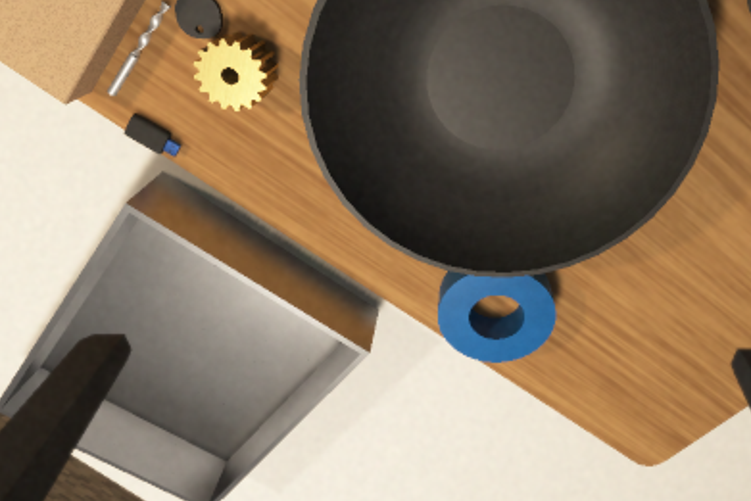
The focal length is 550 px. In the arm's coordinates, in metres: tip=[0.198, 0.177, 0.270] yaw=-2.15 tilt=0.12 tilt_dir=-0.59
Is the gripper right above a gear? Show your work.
Gear: at (248, 68)
Spot straight below the gripper: (452, 57)
Gap right in the image: about -0.093 m
Gap up in the image: about -0.004 m
Image right, in the arm's axes = (cos(yaw), sin(yaw)) = (cos(-2.15), sin(-2.15)) = (-0.547, -0.837)
Image up, in the arm's axes = (-sin(yaw), cos(yaw)) = (0.837, -0.547)
Move = gap right * image right + gap up * image up = -0.093 * (-0.547, -0.837) + (-0.004) * (0.837, -0.547) = (0.048, 0.080) m
Goal = tip + move = (0.198, 0.177) + (0.048, 0.080) = (0.246, 0.257) m
Distance to move = sqrt(0.048^2 + 0.080^2) = 0.093 m
Lined up (within 0.02 m)? 0.093 >= 0.02, so no
